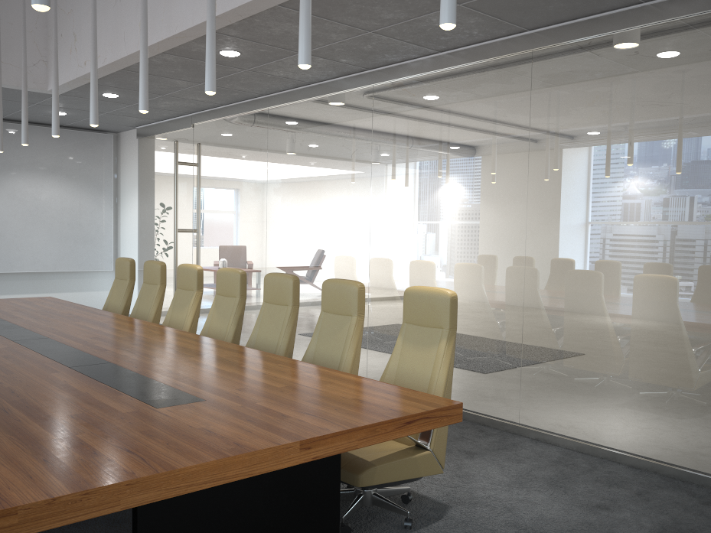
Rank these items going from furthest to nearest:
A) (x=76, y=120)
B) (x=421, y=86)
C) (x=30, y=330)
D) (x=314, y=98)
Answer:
(x=76, y=120), (x=314, y=98), (x=421, y=86), (x=30, y=330)

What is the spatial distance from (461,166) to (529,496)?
3122mm

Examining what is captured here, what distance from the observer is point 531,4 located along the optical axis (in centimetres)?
513

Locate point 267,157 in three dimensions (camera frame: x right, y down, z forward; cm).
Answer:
(-115, -142, 884)

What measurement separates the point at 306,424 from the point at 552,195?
11.5 ft

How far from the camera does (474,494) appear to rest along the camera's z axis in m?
4.58

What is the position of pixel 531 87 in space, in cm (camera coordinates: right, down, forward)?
(151, -154, 583)

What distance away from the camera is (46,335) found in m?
5.35

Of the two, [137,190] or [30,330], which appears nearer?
[30,330]

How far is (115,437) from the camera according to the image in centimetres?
278

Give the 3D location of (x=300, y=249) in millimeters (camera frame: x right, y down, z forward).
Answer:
(-677, -207, 8345)

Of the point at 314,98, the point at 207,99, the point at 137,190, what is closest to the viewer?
the point at 314,98

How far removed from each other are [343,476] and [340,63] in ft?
15.2

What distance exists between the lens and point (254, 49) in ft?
21.5

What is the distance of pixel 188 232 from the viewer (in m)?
10.5

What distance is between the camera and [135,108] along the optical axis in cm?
998

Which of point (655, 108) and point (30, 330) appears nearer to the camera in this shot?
point (655, 108)

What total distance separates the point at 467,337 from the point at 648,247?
1.92m

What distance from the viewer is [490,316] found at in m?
6.20

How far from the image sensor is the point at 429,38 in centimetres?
609

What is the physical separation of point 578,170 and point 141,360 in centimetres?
367

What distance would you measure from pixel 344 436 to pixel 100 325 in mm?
3732

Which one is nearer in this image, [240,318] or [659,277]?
[659,277]
